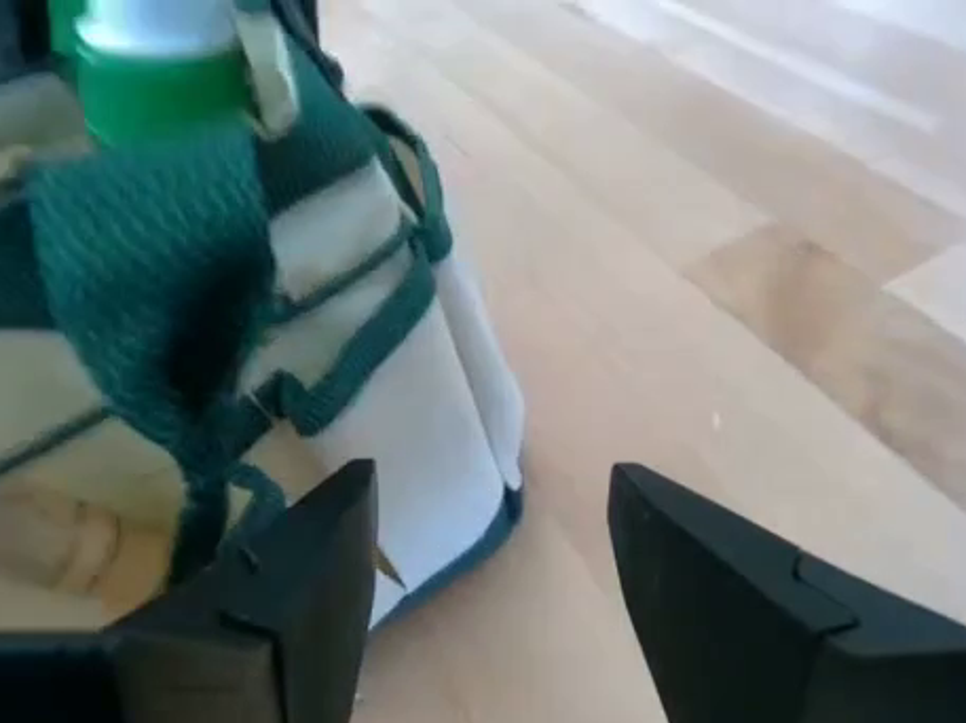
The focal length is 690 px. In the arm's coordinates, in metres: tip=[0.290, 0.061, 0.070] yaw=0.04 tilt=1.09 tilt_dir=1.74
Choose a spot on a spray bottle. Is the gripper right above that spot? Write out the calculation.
Spray bottle: at (155, 62)
Spot straight below the gripper: (559, 674)
Offset right in the picture ≈ -0.048 m
Offset up in the picture ≈ 0.060 m
Picture right, in the arm's axes = (cos(yaw), sin(yaw)) = (cos(0.04), sin(0.04)) = (0.999, 0.040)
Picture up, in the arm's axes = (-sin(yaw), cos(yaw)) = (-0.040, 0.999)
Move = offset right · picture right + offset up · picture up = -0.048 · (0.999, 0.040) + 0.060 · (-0.040, 0.999) = (-0.050, 0.058) m
New position = tip + move = (0.290, 0.061) + (-0.050, 0.058) = (0.240, 0.119) m
Distance to move = √((-0.050)² + 0.058²) = 0.077 m
Lined up (within 0.02 m)? 0.077 ≥ 0.02, so no
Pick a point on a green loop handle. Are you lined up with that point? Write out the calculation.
Green loop handle: at (165, 297)
Spot straight below the gripper: (559, 674)
Offset right in the picture ≈ -0.028 m
Offset up in the picture ≈ -0.002 m
Picture right, in the arm's axes = (cos(yaw), sin(yaw)) = (cos(0.04), sin(0.04)) = (0.999, 0.040)
Picture up, in the arm's axes = (-sin(yaw), cos(yaw)) = (-0.040, 0.999)
Move = offset right · picture right + offset up · picture up = -0.028 · (0.999, 0.040) + (-0.002) · (-0.040, 0.999) = (-0.028, -0.003) m
New position = tip + move = (0.290, 0.061) + (-0.028, -0.003) = (0.262, 0.058) m
Distance to move = √((-0.028)² + (-0.003)²) = 0.028 m
Lined up (within 0.02 m)? 0.028 ≥ 0.02, so no
